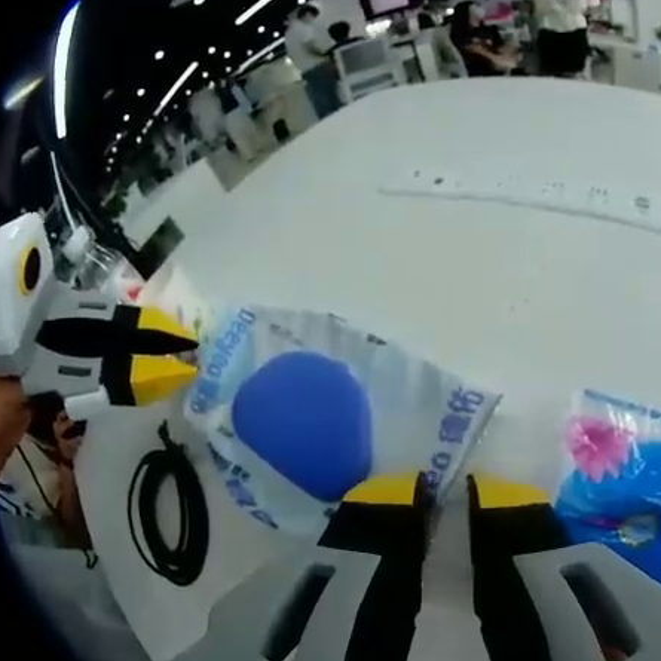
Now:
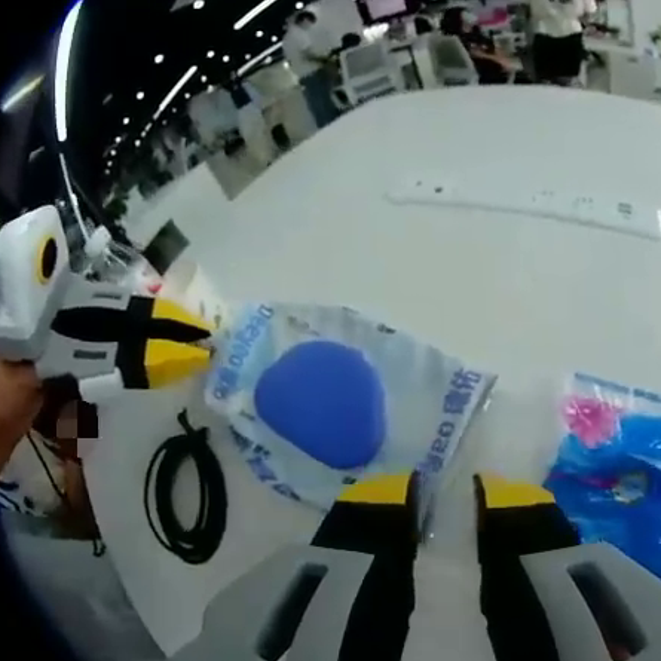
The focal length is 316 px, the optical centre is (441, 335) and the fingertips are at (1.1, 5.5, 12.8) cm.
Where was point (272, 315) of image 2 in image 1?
[254, 321]
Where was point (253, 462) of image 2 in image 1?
[231, 485]
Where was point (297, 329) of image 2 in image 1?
[280, 336]
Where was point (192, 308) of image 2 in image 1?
[170, 312]
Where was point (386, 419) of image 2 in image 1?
[374, 442]
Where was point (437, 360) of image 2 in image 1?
[433, 377]
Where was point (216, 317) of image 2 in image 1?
[195, 322]
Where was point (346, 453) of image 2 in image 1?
[328, 479]
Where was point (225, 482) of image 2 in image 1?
[206, 502]
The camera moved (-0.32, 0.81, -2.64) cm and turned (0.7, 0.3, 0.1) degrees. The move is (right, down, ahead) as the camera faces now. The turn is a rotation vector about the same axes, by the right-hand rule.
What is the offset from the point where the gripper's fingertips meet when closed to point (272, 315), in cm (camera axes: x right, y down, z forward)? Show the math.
Same point in image 1: (254, 321)
Lens distortion: too large to triangulate
Depth by eye ~ 23.4 cm
Right of the camera ~ -14.0 cm
Down from the camera ~ -1.7 cm
From the fingertips = (right, down, depth) - fingertips = (-14.0, -1.7, 23.4) - (1.1, 5.5, 12.8) = (-15.1, -7.2, 10.6) cm
Between the fingers? no
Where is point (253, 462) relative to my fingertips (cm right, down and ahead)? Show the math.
Same point in image 1: (231, 485)
Lens distortion: too large to triangulate
Depth by eye ~ 17.7 cm
Right of the camera ~ -13.0 cm
Down from the camera ~ 8.8 cm
From the fingertips = (right, down, depth) - fingertips = (-13.0, 8.8, 17.7) - (1.1, 5.5, 12.8) = (-14.1, 3.3, 4.9) cm
Between the fingers? no
